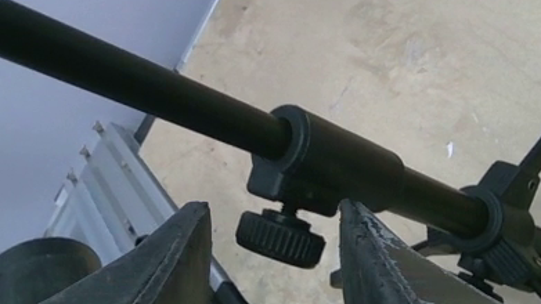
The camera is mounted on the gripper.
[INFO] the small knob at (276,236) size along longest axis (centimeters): 2.1
